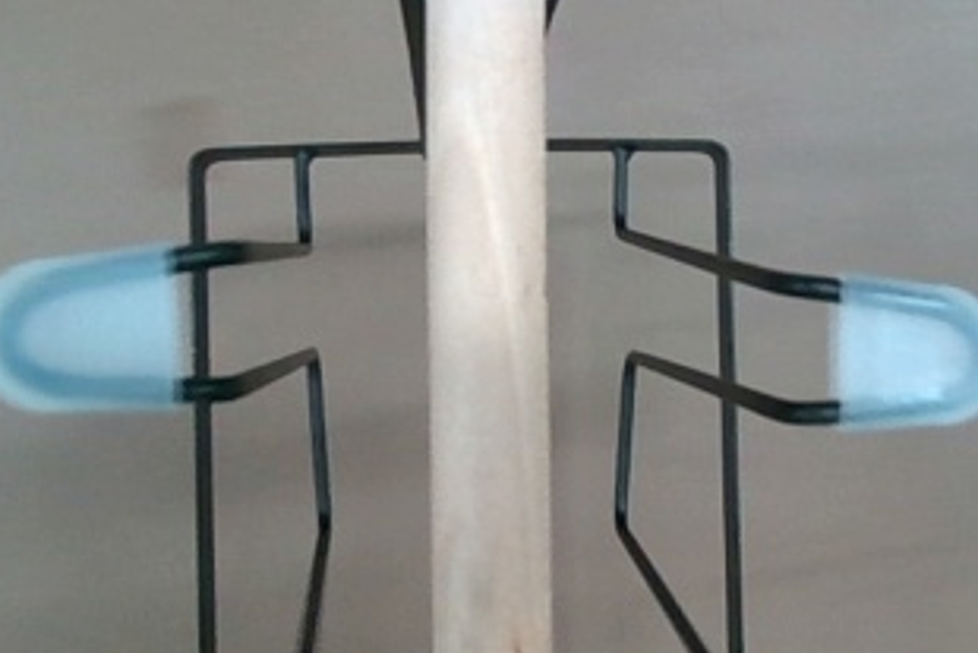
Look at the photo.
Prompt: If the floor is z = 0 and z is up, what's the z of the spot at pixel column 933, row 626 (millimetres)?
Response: 0

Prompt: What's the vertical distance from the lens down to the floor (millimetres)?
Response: 425

